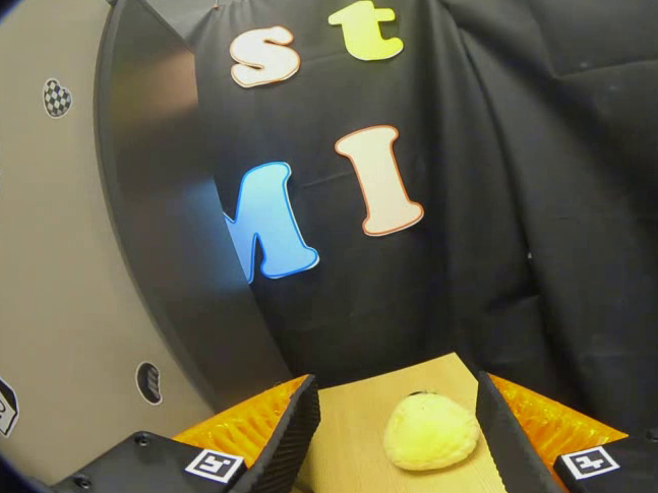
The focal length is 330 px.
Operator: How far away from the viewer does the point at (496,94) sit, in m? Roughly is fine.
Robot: Roughly 0.68 m.
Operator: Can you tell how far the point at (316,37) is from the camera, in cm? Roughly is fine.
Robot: Roughly 78 cm.
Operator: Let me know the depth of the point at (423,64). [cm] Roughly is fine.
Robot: Roughly 80 cm.
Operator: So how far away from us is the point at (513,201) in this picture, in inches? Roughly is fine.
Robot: Roughly 29 in.
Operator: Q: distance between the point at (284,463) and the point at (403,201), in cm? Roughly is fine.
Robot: Roughly 79 cm.
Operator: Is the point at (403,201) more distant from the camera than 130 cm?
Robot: No.
